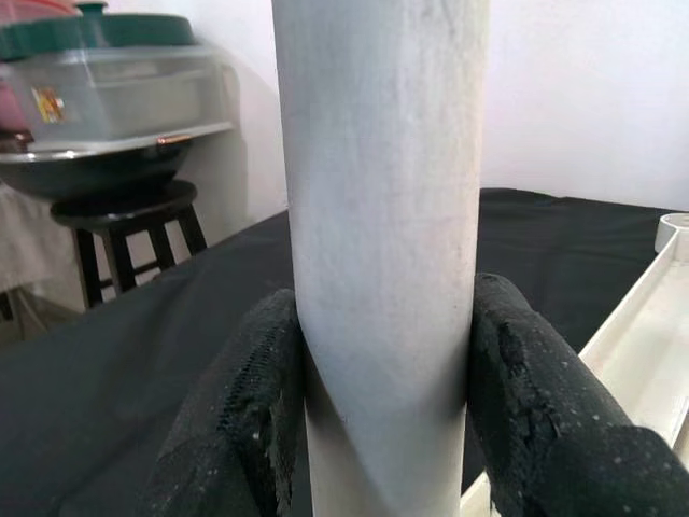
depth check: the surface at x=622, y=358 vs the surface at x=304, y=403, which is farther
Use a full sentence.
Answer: Looking at the surface at x=622, y=358 and the surface at x=304, y=403, the one further back is the surface at x=622, y=358.
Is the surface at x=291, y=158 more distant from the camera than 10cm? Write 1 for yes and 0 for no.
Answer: 0
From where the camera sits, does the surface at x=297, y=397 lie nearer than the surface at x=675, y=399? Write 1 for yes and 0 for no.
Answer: 1
